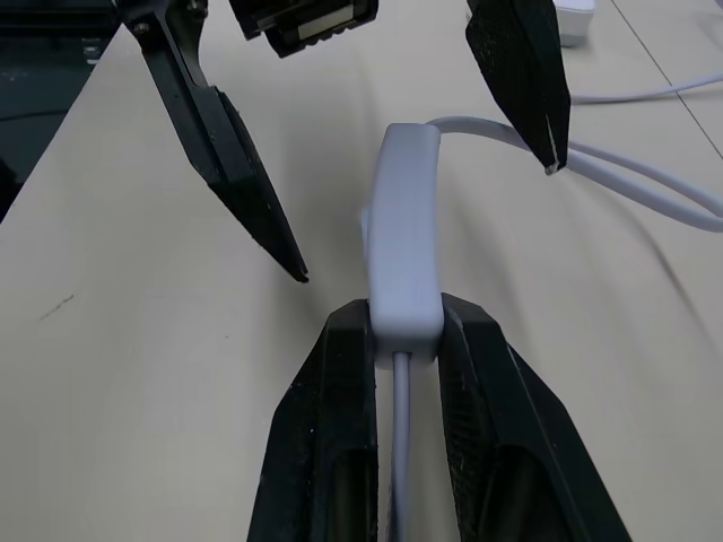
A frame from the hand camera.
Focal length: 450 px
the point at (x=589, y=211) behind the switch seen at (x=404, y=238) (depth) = 14.4 cm
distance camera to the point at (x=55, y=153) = 23.3 cm
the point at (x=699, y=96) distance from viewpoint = 31.2 cm
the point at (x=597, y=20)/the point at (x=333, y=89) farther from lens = The point at (x=597, y=20)
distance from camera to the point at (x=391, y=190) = 9.8 cm
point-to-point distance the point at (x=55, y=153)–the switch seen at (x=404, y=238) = 22.8 cm
